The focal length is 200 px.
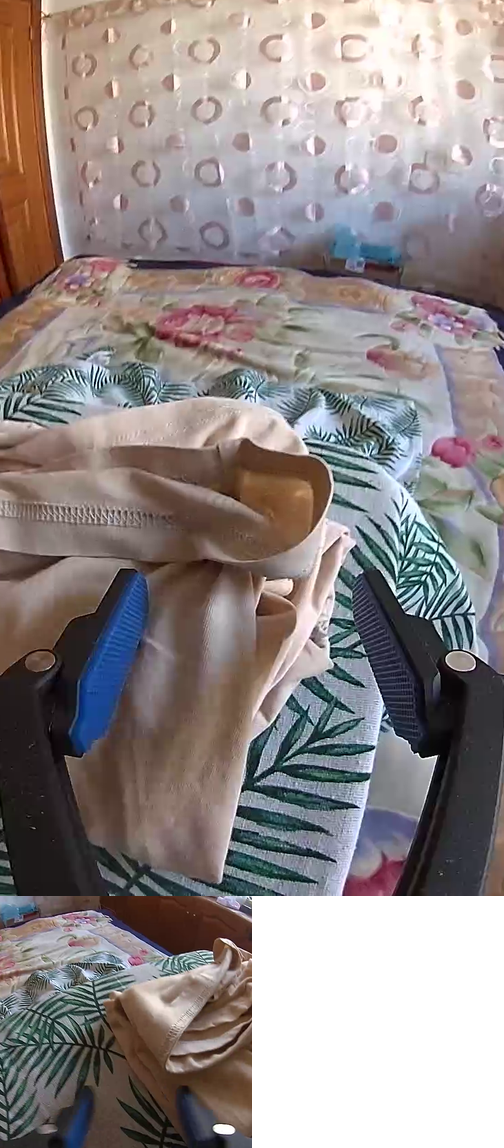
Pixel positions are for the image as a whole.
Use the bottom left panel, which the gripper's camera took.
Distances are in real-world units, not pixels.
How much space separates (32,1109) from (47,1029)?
0.070m

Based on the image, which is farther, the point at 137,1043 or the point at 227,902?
the point at 227,902

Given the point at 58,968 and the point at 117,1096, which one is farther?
the point at 58,968

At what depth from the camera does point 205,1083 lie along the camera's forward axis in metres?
0.122

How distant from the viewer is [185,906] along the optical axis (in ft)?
3.872

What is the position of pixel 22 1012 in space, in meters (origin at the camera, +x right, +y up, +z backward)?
(-0.097, 0.011, -0.172)

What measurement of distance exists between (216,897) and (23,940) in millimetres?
1326

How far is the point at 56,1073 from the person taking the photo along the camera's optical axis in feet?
0.449

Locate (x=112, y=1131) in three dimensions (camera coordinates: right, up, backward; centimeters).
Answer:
(-0.9, -6.9, -11.4)

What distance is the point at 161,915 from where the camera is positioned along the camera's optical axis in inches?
53.73

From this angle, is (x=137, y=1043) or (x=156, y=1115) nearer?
(x=156, y=1115)

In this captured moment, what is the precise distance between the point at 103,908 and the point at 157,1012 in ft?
6.784

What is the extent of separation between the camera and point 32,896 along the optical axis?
4.453 feet

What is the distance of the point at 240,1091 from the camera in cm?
11.4

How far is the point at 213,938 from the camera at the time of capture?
1136 millimetres

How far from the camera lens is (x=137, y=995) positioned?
0.489ft

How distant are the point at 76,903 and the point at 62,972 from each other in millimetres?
1430
